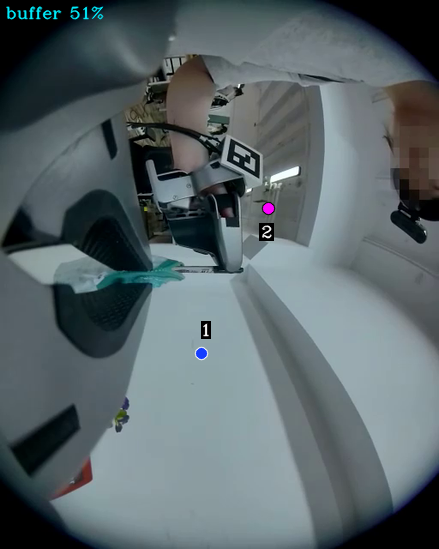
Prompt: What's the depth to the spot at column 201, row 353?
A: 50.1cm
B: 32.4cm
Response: A

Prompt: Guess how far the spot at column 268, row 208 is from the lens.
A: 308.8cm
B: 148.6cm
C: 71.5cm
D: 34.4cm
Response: A

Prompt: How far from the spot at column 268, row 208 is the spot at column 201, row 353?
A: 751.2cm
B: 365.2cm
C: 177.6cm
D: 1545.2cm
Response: B

